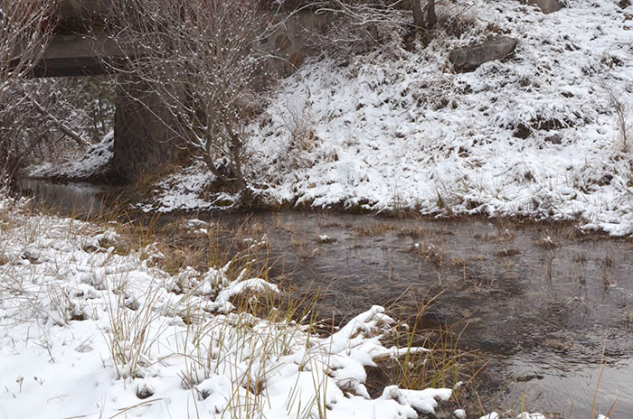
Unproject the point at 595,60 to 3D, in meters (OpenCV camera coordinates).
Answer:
(5.78, -3.08, 9.89)

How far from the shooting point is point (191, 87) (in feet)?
29.8

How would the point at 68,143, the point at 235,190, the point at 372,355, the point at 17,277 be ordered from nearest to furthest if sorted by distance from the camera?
the point at 372,355 → the point at 17,277 → the point at 235,190 → the point at 68,143

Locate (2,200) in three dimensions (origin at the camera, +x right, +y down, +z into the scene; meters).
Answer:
(-4.29, -0.13, 6.52)

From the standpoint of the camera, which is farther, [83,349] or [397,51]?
[397,51]

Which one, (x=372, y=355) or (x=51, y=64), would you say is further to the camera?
(x=51, y=64)

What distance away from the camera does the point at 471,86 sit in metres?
10.2

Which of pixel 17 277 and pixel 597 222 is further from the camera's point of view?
pixel 597 222

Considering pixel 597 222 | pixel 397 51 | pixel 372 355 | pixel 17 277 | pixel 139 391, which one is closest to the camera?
pixel 139 391

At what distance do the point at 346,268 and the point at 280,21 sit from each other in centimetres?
961

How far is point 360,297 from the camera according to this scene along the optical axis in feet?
14.0

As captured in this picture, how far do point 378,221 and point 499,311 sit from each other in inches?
155

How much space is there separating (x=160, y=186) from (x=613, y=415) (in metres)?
10.3

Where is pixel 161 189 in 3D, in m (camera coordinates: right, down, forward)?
(-3.59, -0.47, 11.04)

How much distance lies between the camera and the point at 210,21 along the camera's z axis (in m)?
8.04

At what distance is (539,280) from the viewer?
4.56 meters

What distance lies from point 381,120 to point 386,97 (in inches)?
30.6

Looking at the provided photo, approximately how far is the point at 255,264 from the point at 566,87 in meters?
7.39

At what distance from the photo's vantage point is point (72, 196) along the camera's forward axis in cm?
1198

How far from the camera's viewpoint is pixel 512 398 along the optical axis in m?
2.60

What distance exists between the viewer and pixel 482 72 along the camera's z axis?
33.9ft

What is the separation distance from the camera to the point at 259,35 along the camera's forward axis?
1107cm

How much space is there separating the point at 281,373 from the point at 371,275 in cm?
246
